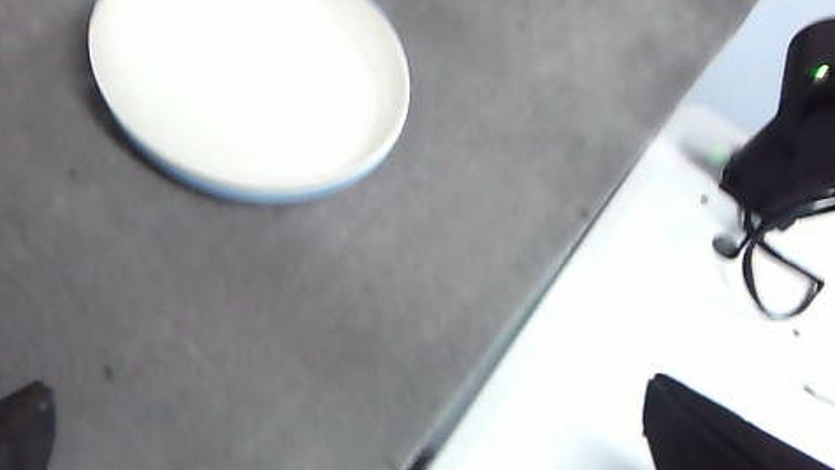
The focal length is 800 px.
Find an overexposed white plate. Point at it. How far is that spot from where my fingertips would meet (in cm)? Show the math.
Where the fingertips would meet: pixel (358, 400), depth: about 12.3 cm
Overexposed white plate: pixel (246, 69), depth: about 52.7 cm
Forward = object depth - fingertip depth = 52.7 - 12.3 = 40.4 cm
Right of the fingertips: about -7.1 cm
Down from the fingertips: about -12.1 cm
Distance = sqrt(forward^2 + right^2 + down^2) = sqrt(40.4^2 + (-7.1)^2 + (-12.1)^2) = 42.8 cm
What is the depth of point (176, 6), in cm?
53.3
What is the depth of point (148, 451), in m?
0.406
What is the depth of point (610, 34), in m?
0.628
